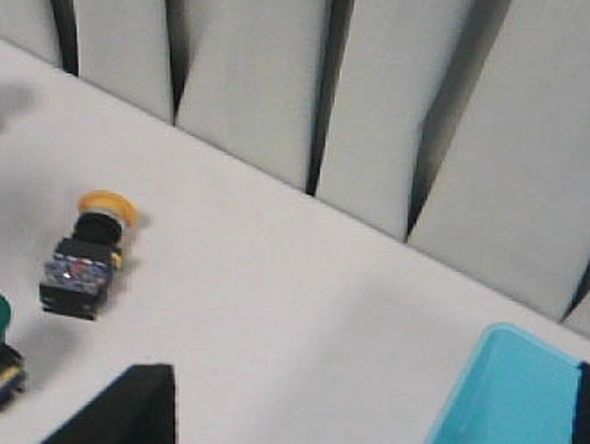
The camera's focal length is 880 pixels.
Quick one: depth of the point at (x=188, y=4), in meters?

0.616

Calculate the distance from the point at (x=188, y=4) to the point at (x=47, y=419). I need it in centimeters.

28.8

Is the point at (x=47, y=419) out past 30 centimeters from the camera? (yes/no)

Yes.

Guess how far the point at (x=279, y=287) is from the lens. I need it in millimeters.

598

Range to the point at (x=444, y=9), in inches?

18.9

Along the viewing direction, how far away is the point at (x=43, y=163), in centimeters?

64.2

